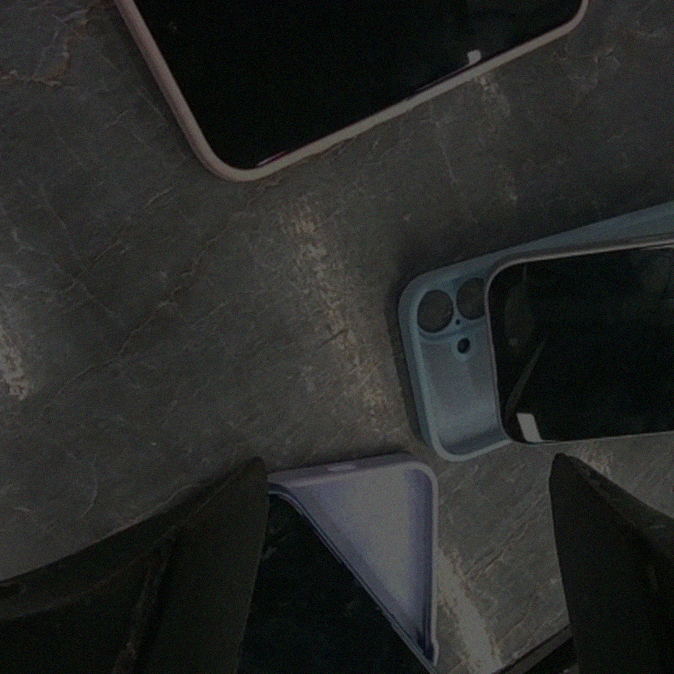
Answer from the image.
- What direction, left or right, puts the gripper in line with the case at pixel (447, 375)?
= right
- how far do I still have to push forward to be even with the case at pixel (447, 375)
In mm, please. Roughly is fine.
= 85
